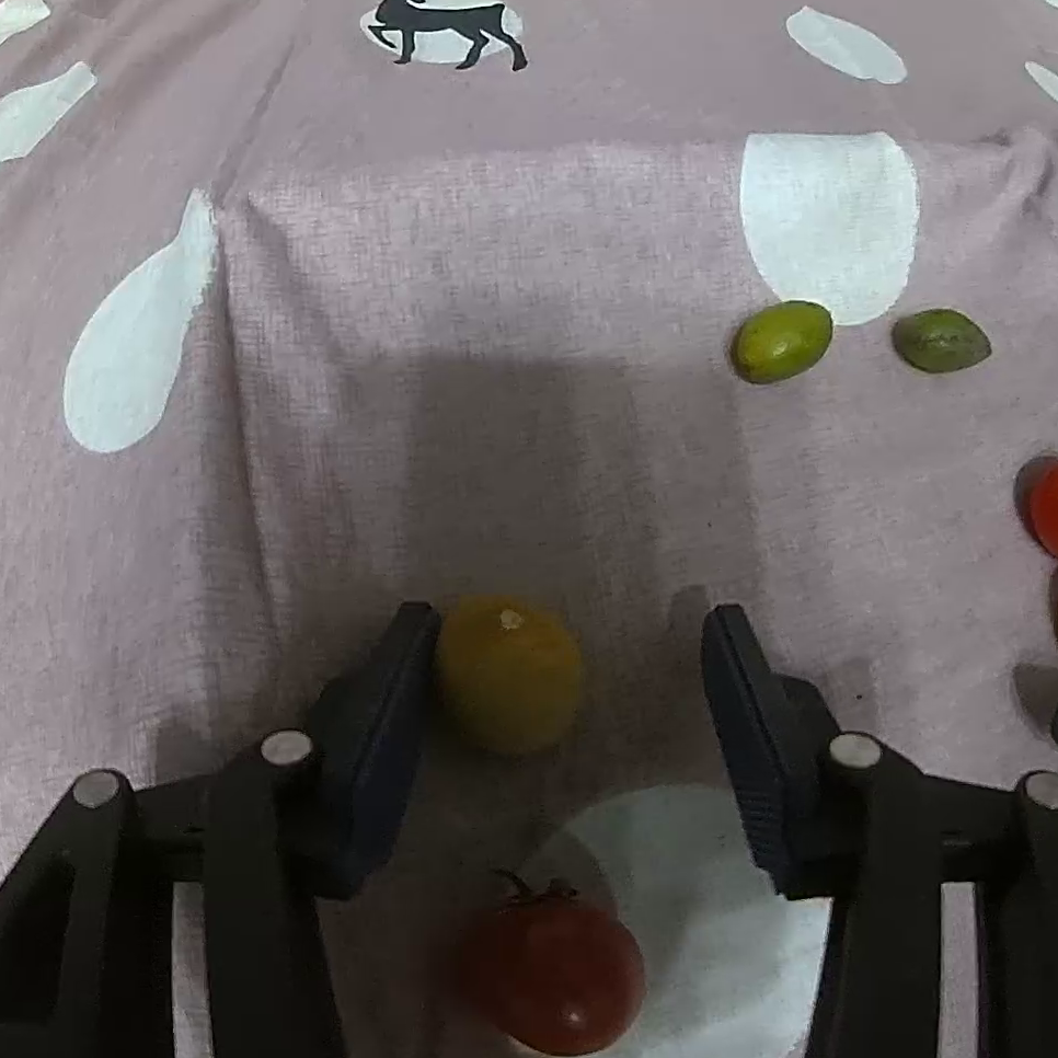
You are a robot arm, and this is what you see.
Quick one: is the yellow tomato under 4.2 cm wide?
yes
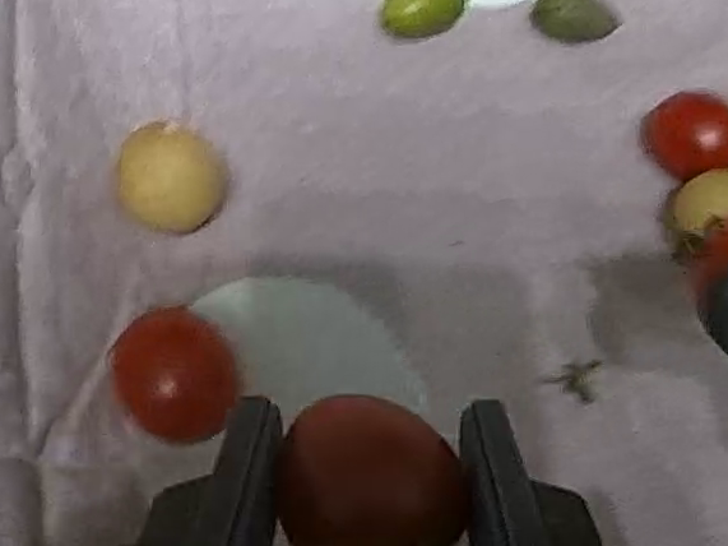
Quick one: is the yellow fruit under 7 cm wide?
yes
